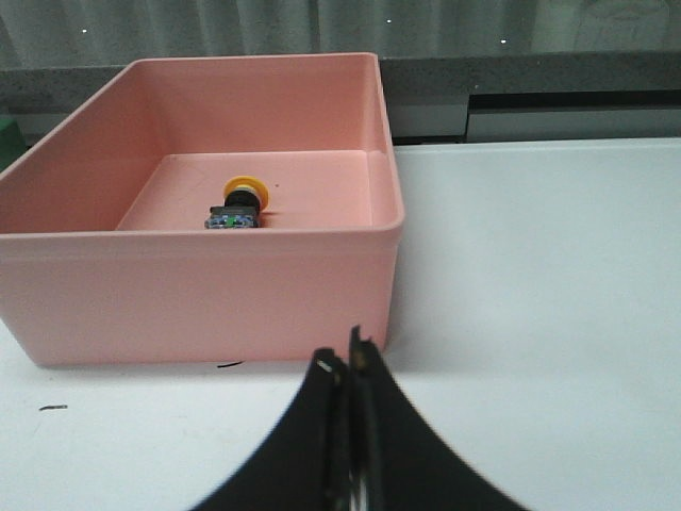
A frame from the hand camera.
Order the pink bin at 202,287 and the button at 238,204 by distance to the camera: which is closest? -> The pink bin, it seems.
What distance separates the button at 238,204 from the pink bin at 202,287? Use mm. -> My estimate is 150 mm.
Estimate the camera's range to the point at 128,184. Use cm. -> About 47.8 cm.
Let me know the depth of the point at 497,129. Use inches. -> Its depth is about 22.7 in.
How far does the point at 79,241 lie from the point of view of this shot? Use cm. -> 26.3 cm or so.
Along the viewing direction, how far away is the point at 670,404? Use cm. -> Around 28.8 cm.
